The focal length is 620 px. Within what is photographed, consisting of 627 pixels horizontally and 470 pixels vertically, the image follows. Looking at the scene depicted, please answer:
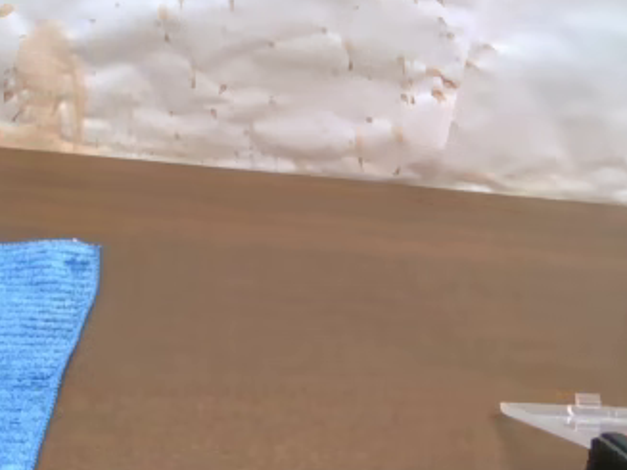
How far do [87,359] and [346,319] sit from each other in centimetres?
17.3

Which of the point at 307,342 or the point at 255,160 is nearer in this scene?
the point at 307,342

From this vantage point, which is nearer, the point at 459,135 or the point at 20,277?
the point at 20,277

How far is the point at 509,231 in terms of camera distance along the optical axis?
1.960ft

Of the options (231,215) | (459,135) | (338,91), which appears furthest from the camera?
(459,135)

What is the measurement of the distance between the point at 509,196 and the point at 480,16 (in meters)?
0.189

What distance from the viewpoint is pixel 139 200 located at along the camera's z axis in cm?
52.4

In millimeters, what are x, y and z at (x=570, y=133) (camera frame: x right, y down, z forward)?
(266, -105, 669)

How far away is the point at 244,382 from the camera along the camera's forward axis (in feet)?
1.164

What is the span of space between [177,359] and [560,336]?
274 mm

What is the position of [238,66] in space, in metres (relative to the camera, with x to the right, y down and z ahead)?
(-0.071, -0.157, 0.579)

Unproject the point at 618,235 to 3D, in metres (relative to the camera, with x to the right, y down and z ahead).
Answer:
(0.300, 0.000, 0.638)

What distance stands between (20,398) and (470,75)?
497 mm

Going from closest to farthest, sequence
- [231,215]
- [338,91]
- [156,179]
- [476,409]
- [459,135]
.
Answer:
[476,409]
[231,215]
[156,179]
[338,91]
[459,135]

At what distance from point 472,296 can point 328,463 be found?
0.702 feet

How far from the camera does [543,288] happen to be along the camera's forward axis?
1.692ft

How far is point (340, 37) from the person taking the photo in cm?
58.2

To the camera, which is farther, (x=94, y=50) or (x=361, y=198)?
(x=361, y=198)

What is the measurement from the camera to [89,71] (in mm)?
557

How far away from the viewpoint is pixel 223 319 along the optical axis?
40.3 cm

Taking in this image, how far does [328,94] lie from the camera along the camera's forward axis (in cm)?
60.4

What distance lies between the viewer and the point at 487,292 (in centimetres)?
49.4

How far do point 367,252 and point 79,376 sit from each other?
25.9 centimetres
